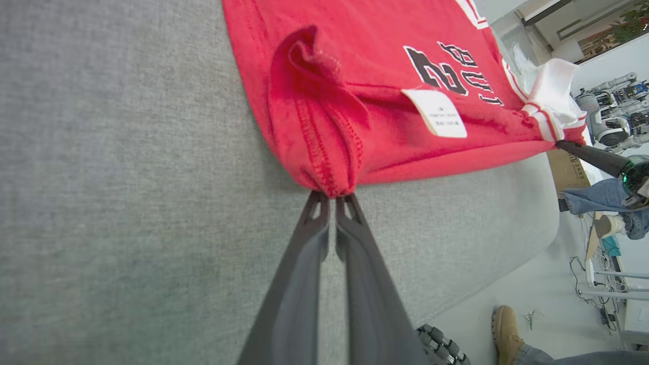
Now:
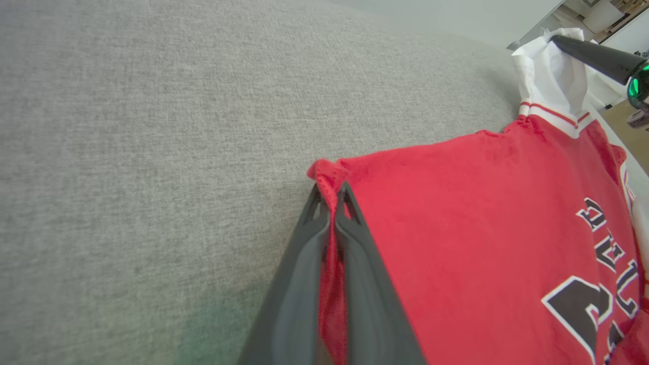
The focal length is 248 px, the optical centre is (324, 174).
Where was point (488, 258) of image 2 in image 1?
[375, 30]
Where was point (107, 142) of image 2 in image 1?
out of view
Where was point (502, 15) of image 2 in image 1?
out of view
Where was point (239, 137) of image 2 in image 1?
out of view
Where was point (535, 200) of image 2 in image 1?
[427, 40]
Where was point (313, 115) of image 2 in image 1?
out of view
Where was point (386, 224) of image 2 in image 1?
out of view
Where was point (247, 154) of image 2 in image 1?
out of view
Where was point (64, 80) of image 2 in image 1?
out of view
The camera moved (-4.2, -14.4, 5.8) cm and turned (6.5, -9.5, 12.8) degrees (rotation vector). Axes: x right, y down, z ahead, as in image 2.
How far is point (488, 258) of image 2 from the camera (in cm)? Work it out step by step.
In image 1: (375, 30)
Lens distortion: small
Without the rotation = (375, 30) rotated by (-6.5, 9.5, -12.8) degrees = (385, 49)
Parallax in y = 49 - 258 = -209 px
Pixels from centre = 49 - 174 = -125 px
Depth = (focal length * move down - pixels from centre * move ahead) / parallax = (248 * (-14.4) - (-125) * 5.8) / (-209) = (-3571.2 - (-725)) / (-209) = -2846.2 / (-209) = 13.6 cm
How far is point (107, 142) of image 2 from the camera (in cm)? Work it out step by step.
In image 1: out of view, so can't triangulate
Estimated depth: about 9.8 cm
